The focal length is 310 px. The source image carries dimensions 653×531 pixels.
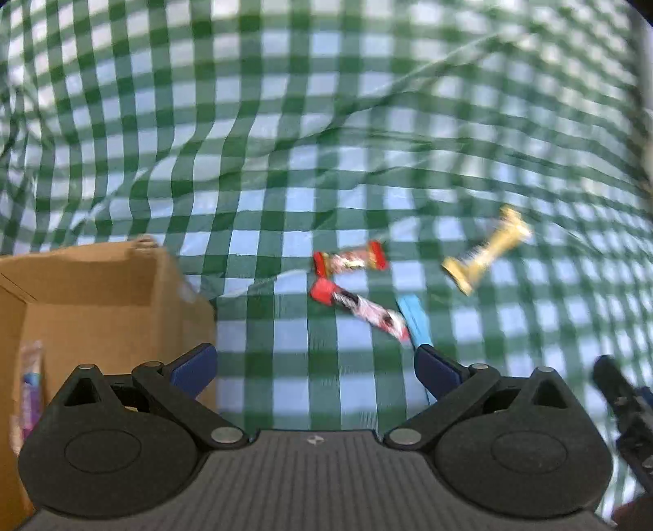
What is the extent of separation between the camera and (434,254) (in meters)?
0.307

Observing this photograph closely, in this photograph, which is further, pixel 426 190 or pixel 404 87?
pixel 426 190

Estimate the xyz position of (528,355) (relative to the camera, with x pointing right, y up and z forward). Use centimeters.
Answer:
(22.2, -8.7, 25.5)

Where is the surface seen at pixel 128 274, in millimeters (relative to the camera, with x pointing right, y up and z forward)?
(-145, -1, 199)

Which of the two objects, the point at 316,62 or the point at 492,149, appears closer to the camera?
the point at 316,62

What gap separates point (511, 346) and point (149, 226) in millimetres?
436

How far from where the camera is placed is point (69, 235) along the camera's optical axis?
1.080ft

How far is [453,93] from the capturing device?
31.0cm

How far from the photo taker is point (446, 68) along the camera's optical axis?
0.280m

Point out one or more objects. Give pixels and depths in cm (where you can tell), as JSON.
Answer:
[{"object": "cardboard box", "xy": [98, 298], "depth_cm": 24.3}, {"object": "green checked cloth", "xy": [286, 163], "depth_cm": 33.9}, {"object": "red-ended candy", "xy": [350, 260], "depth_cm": 30.0}, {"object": "purple snack", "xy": [31, 388]}, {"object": "yellow bar", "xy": [488, 250], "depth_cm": 28.2}, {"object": "blue stick", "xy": [414, 321], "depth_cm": 27.7}]

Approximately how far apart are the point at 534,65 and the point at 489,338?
0.386 metres

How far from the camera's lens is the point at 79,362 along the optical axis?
227 mm

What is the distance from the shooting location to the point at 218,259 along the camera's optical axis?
30.8 centimetres

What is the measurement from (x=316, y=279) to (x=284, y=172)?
138mm

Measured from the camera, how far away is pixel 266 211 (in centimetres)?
33.1

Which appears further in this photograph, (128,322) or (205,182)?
(205,182)

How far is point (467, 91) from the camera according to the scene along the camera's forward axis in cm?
30.7

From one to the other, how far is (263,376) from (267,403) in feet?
0.083
